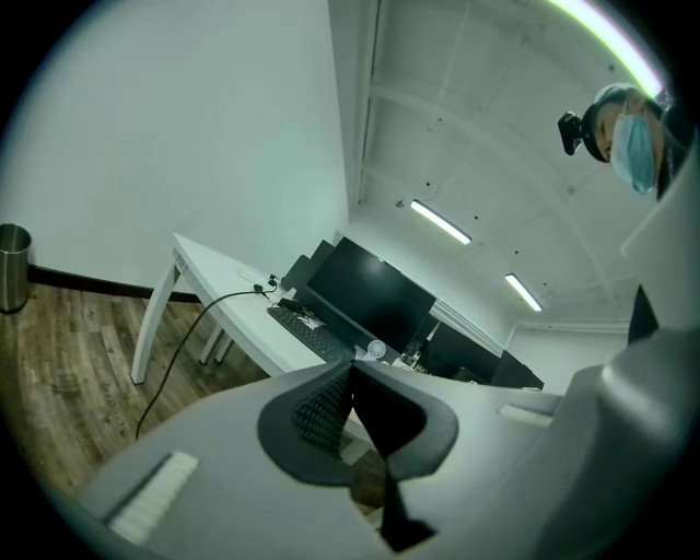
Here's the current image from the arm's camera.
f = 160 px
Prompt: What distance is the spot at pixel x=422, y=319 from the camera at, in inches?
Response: Roughly 27.1 inches.

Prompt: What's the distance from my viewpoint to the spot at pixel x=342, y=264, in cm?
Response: I'd estimate 76.1 centimeters.

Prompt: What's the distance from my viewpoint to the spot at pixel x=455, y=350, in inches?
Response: The camera is 39.7 inches from the spot at pixel x=455, y=350.

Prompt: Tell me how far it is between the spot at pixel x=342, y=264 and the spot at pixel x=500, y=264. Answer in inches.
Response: ~147.9 inches

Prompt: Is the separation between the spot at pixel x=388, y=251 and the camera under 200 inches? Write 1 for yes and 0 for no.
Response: 1

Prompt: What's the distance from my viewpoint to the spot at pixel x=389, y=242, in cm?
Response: 367.8 centimeters.

